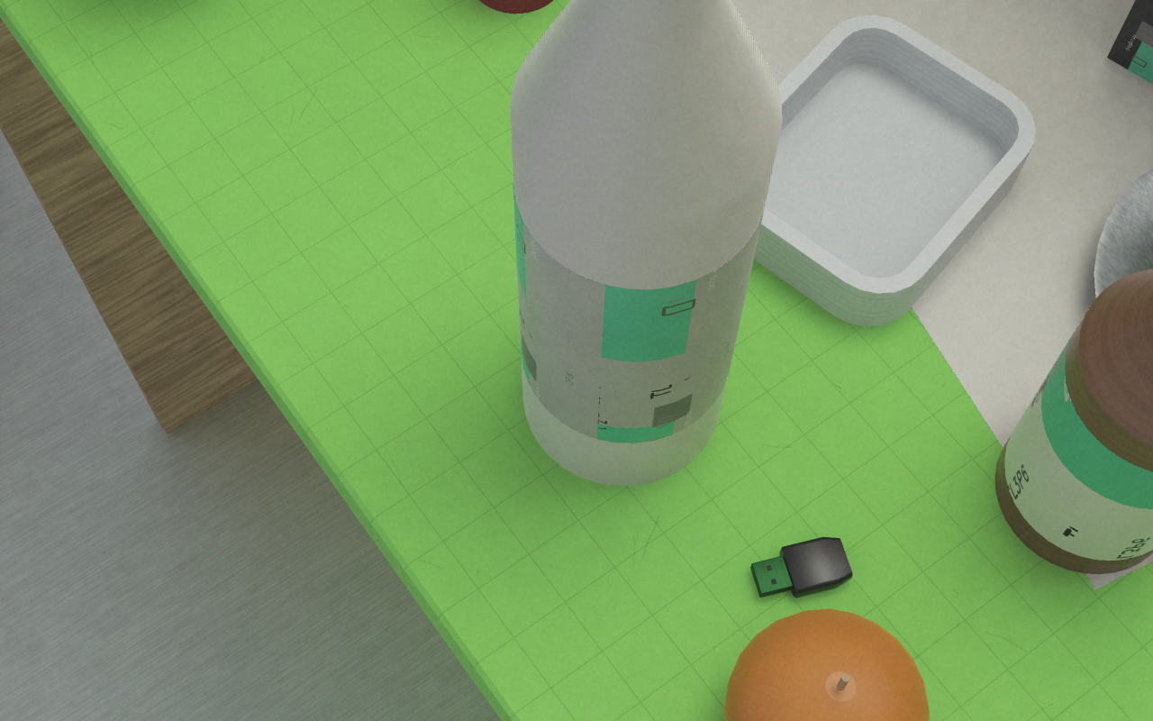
**Question:** Is the plug near (803, 569) nearer than 1000 millimeters to the camera or not? Yes or no?
**Answer:** Yes

**Question:** distance camera the spot at (684, 451)
Answer in mm.
**Answer:** Approx. 584 millimeters

**Question:** how far between the spot at (34, 446) and the spot at (38, 369)
Answer in mm.
**Answer:** Approx. 75 millimeters

**Question:** Please report the distance between the lens and the spot at (500, 523). Answer in mm.
**Answer:** Approx. 590 millimeters

**Question:** What is the distance between the camera and the tray near (885, 168) (mm)?
**Answer:** Approx. 657 millimeters

**Question:** How far back from the lens is the spot at (785, 719) (mm)?
**Answer:** Approx. 501 millimeters

**Question:** Estimate depth: the spot at (1021, 386). Answer in mm.
**Answer:** Approx. 617 millimeters

